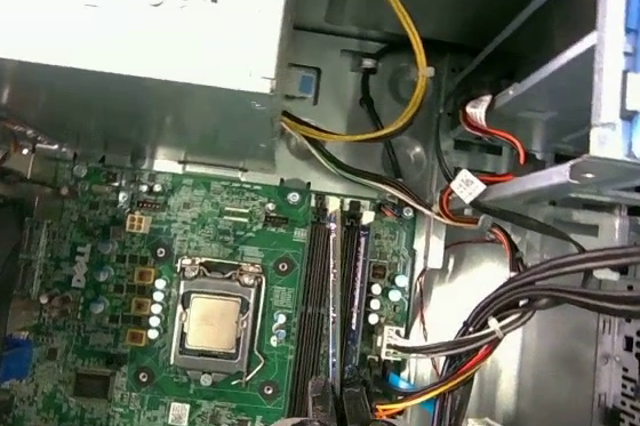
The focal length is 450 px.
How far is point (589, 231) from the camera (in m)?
0.25
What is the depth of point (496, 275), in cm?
30.7
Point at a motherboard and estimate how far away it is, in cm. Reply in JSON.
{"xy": [175, 284], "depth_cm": 27.4}
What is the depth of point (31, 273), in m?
0.27
